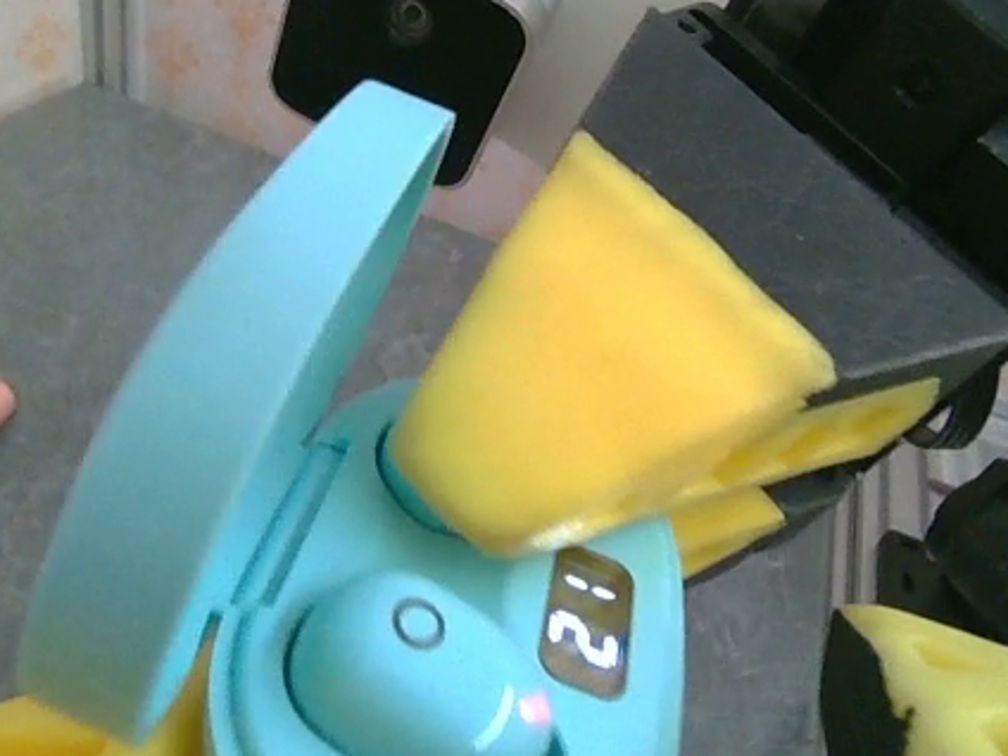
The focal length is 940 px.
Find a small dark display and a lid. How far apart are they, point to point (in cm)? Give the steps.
Small dark display: at (583, 635), depth: about 8.2 cm
Lid: at (193, 457), depth: about 5.7 cm
Offset in the image plane: about 3.2 cm
Depth offset = 8.2 - 5.7 = 2.5 cm
Total distance = sqrt(offset in the image plane^2 + depth offset^2) = sqrt(3.2^2 + 2.5^2) = 4.1 cm
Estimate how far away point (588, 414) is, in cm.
8.1
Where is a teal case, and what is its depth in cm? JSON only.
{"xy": [224, 505], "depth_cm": 5.7}
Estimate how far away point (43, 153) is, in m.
0.726
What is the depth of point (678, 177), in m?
0.092
